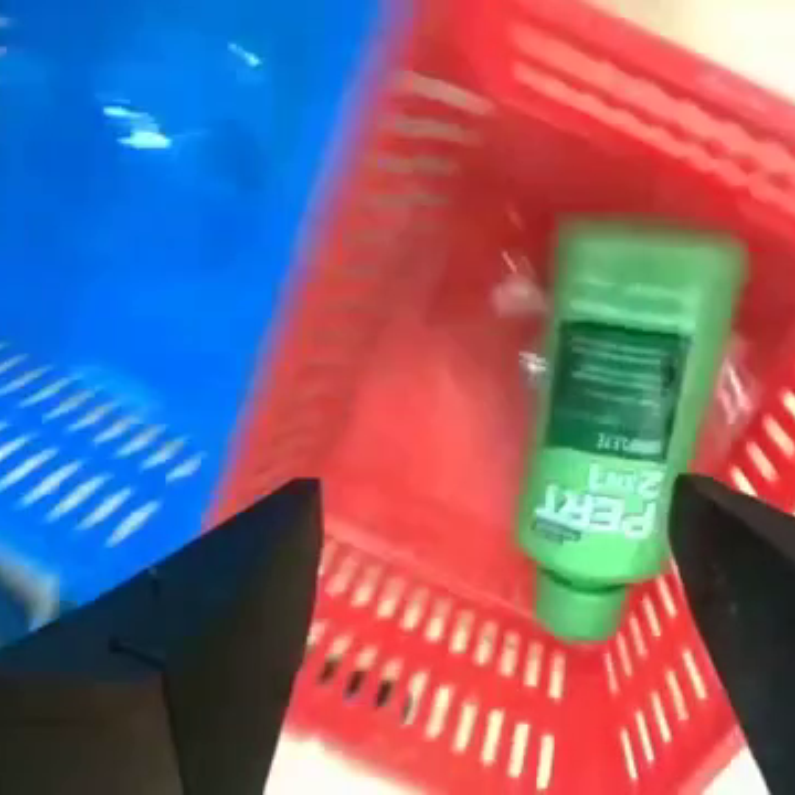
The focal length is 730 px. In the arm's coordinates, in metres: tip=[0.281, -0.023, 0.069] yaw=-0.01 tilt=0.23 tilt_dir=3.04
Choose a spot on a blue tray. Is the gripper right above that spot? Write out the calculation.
Blue tray: pixel (34, 162)
Where the gripper would land: (549, 411)
Offset right in the picture ≈ -0.134 m
Offset up in the picture ≈ 0.049 m
Picture right, in the arm's axes = (cos(yaw), sin(yaw)) = (cos(-0.01), sin(-0.01)) = (1.000, -0.010)
Picture up, in the arm's axes = (-sin(yaw), cos(yaw)) = (0.010, 1.000)
Move = offset right · picture right + offset up · picture up = -0.134 · (1.000, -0.010) + 0.049 · (0.010, 1.000) = (-0.134, 0.050) m
New position = tip + move = (0.281, -0.023) + (-0.134, 0.050) = (0.147, 0.027) m
Distance to move = √((-0.134)² + 0.050²) = 0.143 m
Lined up (within 0.02 m)? 0.143 ≥ 0.02, so no
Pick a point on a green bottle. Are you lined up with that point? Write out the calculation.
Green bottle: pixel (648, 279)
Where the gripper would land: (549, 411)
Offset right in the picture ≈ 0.018 m
Offset up in the picture ≈ 0.028 m
Picture right, in the arm's axes = (cos(yaw), sin(yaw)) = (cos(-0.01), sin(-0.01)) = (1.000, -0.010)
Picture up, in the arm's axes = (-sin(yaw), cos(yaw)) = (0.010, 1.000)
Move = offset right · picture right + offset up · picture up = 0.018 · (1.000, -0.010) + 0.028 · (0.010, 1.000) = (0.018, 0.028) m
New position = tip + move = (0.281, -0.023) + (0.018, 0.028) = (0.299, 0.005) m
Distance to move = √(0.018² + 0.028²) = 0.033 m
Lined up (within 0.02 m)? 0.033 ≥ 0.02, so no
